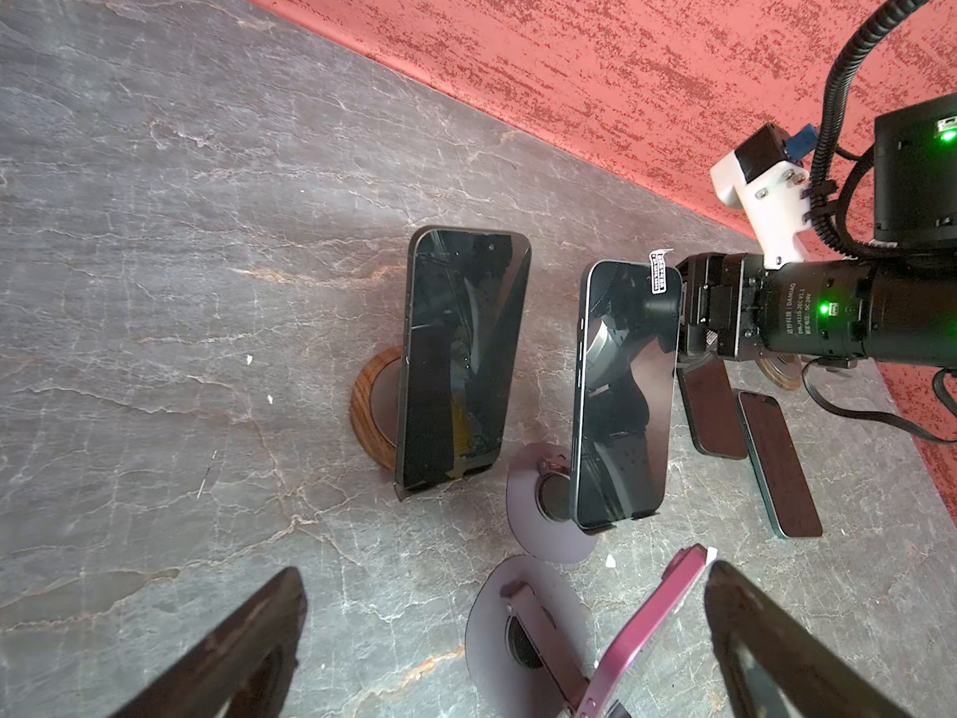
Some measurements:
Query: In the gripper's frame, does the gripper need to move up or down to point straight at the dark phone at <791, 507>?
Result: down
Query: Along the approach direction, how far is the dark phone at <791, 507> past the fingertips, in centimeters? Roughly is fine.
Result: 24 cm
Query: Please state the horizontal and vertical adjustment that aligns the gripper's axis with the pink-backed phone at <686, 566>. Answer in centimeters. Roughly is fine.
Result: 7 cm to the right, 6 cm down
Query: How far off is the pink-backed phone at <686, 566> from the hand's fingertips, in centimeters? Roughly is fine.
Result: 11 cm
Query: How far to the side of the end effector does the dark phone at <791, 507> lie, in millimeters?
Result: 300 mm to the right
